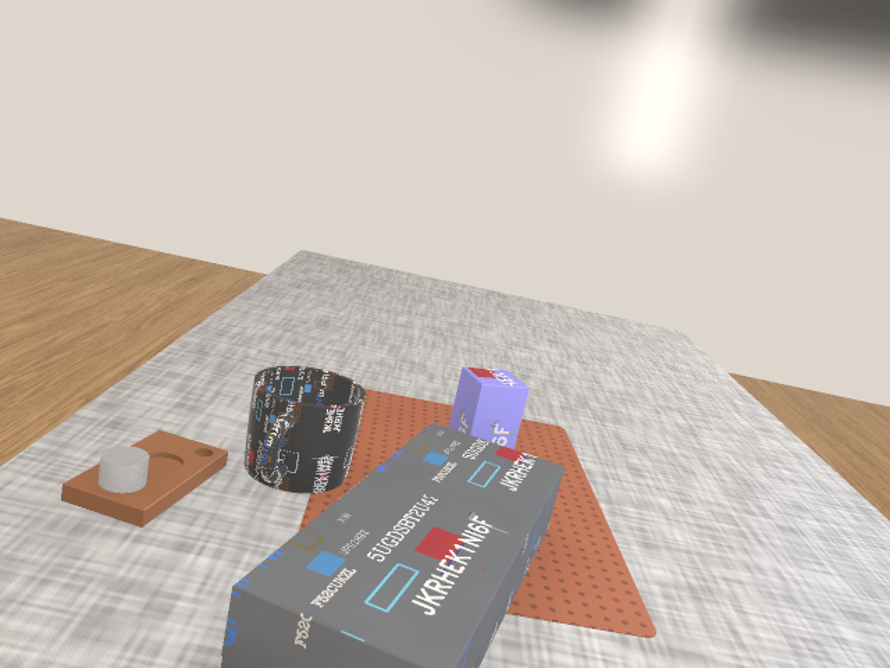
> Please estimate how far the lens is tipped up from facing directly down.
75°
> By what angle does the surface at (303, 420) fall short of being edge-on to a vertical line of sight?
0°
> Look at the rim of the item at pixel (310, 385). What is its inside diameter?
69 millimetres
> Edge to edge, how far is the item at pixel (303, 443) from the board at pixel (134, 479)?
11 millimetres
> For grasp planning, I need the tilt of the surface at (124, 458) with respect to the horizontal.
1°
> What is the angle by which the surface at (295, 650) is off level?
90°
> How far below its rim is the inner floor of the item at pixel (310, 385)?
61 millimetres
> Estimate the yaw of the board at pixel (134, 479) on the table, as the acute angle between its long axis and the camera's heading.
10°
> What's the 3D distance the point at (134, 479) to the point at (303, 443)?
105 millimetres
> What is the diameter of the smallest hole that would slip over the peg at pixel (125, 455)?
27 millimetres
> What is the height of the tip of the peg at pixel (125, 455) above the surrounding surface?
17 millimetres
